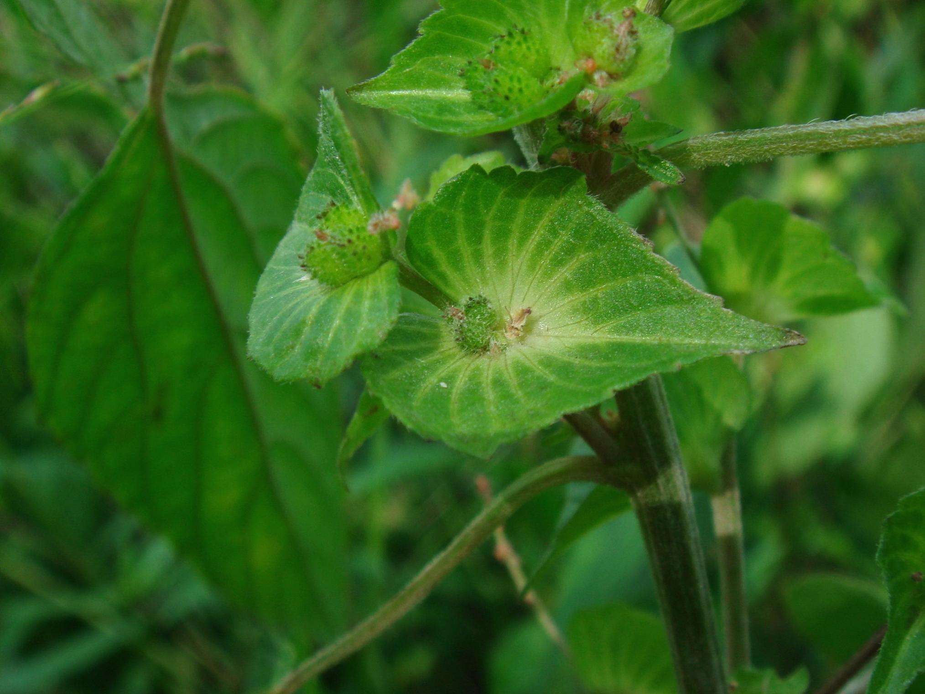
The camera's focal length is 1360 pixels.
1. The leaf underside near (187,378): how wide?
roughly 20 mm
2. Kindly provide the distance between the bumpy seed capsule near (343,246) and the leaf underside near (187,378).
roughly 42 mm
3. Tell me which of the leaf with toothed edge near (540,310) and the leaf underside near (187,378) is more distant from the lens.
the leaf underside
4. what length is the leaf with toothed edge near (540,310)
roughly 19 mm
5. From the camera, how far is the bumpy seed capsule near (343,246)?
roughly 60 mm
